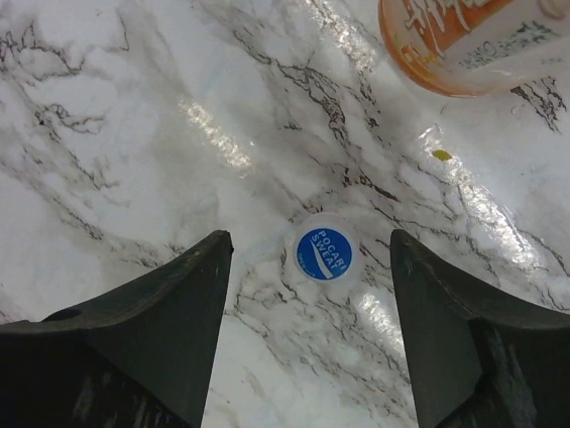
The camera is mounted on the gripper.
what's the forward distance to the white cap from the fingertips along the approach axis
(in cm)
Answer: Along the tool axis, the white cap sits beyond the tool tip by 1.1 cm.
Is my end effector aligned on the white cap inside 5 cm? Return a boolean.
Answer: true
